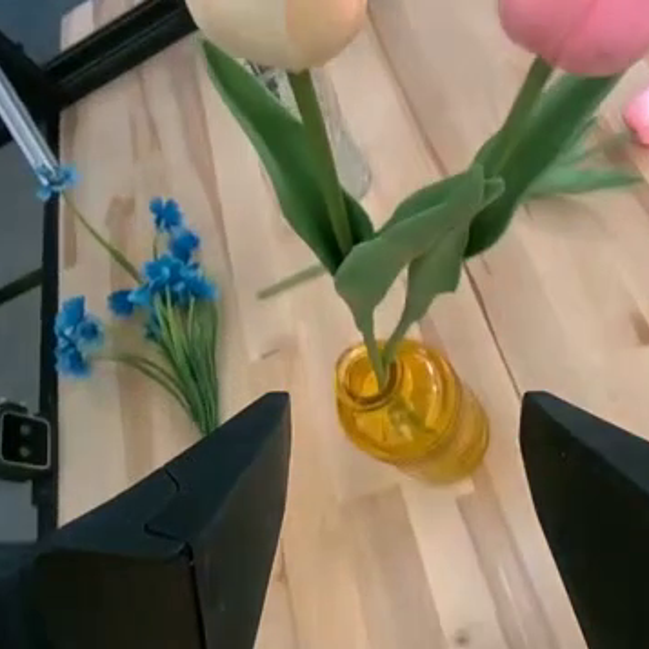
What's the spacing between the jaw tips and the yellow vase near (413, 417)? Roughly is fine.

roughly 17 centimetres

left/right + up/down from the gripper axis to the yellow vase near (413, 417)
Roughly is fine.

right 1 centimetre; down 9 centimetres

